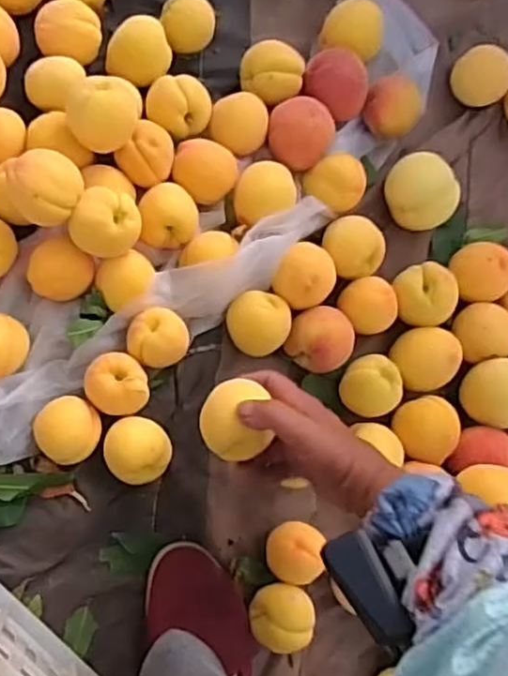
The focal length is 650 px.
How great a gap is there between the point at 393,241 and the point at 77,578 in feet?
1.539

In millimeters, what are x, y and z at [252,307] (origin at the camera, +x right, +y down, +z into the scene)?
(-4, -27, 612)

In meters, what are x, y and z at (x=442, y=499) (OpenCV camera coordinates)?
(0.118, 0.105, 0.430)

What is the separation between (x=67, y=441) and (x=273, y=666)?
0.289 m

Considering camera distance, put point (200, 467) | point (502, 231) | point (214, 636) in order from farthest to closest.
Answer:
point (502, 231), point (200, 467), point (214, 636)

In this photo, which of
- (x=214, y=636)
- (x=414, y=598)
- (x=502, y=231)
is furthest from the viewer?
(x=502, y=231)

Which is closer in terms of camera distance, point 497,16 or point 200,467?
point 200,467

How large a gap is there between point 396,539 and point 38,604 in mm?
326

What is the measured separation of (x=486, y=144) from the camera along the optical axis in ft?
2.482

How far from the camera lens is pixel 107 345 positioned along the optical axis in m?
0.583

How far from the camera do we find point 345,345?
631 millimetres

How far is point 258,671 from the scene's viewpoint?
0.585 meters

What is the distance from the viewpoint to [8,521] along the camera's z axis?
54.4 centimetres

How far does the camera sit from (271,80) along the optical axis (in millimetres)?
645

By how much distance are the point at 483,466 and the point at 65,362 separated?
392mm

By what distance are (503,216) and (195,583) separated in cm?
50.1

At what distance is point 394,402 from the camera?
2.072 feet

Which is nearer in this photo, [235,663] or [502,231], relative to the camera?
[235,663]

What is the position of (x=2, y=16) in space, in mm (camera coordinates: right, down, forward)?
(-233, -295, 589)

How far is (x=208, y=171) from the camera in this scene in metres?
0.620

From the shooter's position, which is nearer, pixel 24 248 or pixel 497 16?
pixel 24 248

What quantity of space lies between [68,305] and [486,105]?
1.622 feet

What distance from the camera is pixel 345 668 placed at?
1.987ft
